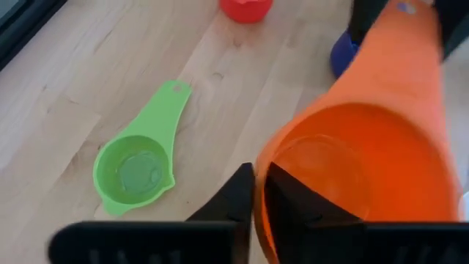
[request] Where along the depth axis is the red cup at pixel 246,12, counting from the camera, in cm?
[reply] 28.4 cm.
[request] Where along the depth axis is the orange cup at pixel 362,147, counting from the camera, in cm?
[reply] 11.6 cm.
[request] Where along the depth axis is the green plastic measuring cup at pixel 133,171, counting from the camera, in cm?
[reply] 23.2 cm.
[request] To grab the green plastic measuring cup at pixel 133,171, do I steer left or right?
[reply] Left.
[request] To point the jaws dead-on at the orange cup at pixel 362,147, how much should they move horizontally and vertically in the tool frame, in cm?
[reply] Right 5.2 cm, up 1.0 cm.
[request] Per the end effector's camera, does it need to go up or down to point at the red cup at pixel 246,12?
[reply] Up.
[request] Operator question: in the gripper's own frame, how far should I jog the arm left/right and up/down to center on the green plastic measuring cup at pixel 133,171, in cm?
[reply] Left 11.2 cm, down 5.8 cm.
